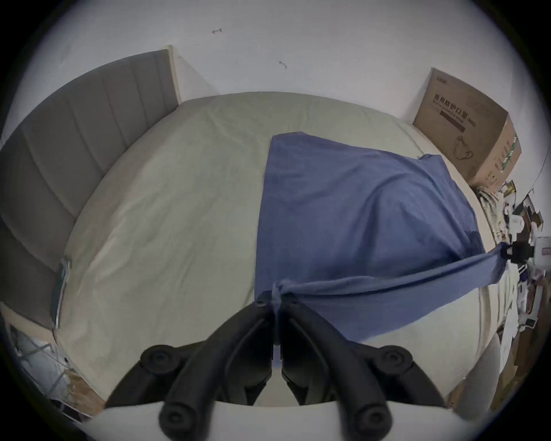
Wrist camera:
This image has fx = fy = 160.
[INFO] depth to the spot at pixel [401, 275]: 6.9 in
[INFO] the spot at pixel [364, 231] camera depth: 8.7 in
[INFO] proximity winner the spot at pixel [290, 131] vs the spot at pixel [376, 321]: The spot at pixel [376, 321]
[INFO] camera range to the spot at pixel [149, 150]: 14.1 in
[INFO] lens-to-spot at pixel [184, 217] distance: 9.0 in
